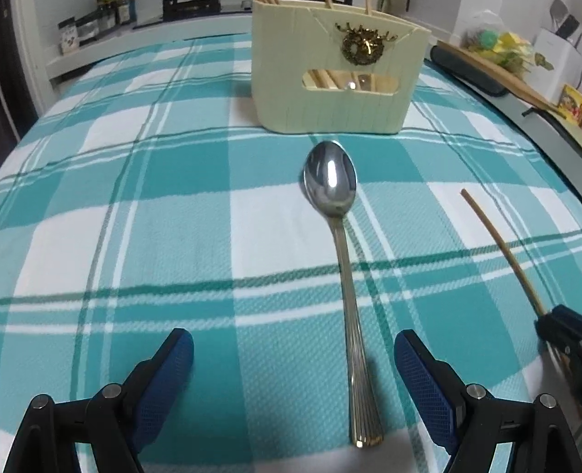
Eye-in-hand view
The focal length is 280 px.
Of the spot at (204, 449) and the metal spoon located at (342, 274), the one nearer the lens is the spot at (204, 449).
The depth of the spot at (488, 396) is 0.061 m.
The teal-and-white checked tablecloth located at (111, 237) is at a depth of 0.168 m.
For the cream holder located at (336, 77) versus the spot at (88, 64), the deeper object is the spot at (88, 64).
